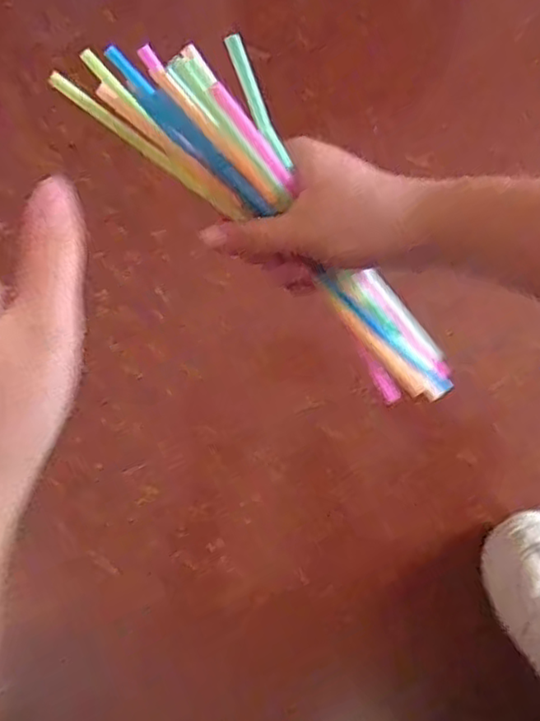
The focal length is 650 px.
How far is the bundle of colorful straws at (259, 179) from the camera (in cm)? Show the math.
Edge pixels: (80, 53), (451, 381)
Real size ~ 28.5 cm
Size in the image = sqrt((451 - 80)**2 + (381 - 53)**2) = 495 px
Distance = focal length * real size / size in the image = 650 * 28.5 / 495 = 37.4 cm
